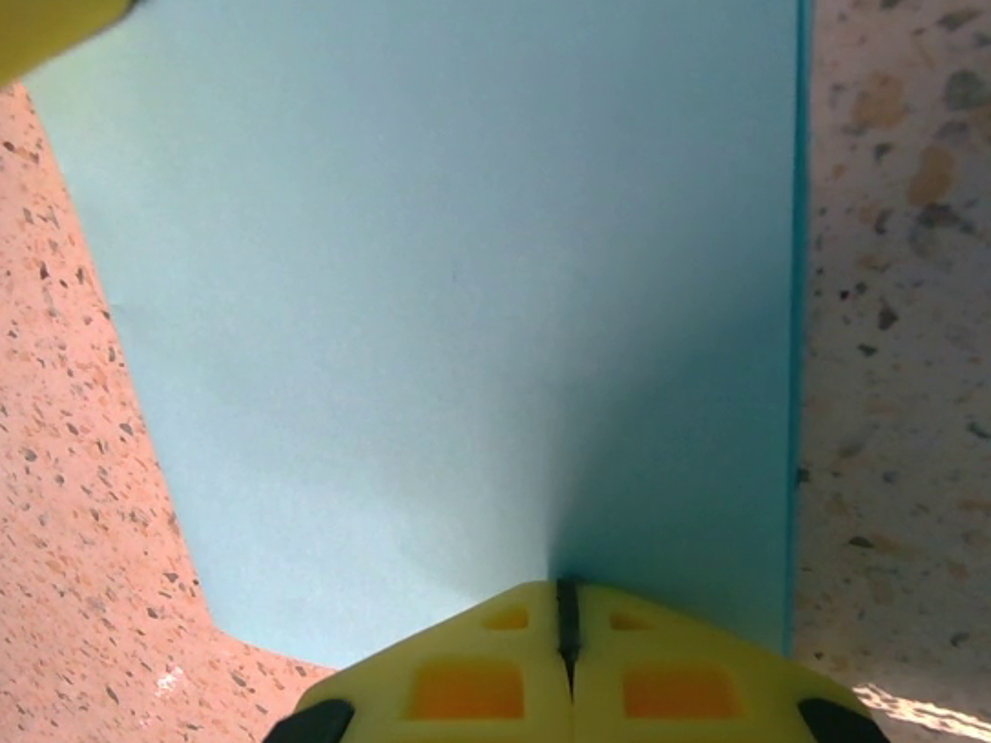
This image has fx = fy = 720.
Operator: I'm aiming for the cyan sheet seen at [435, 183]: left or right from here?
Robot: left
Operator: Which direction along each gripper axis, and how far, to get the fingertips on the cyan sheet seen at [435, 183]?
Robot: left 0.015 m, then up 0.055 m, then forward 0.007 m
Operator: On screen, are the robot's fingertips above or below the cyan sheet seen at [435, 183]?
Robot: below
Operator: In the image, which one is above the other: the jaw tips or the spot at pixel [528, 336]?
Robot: the spot at pixel [528, 336]
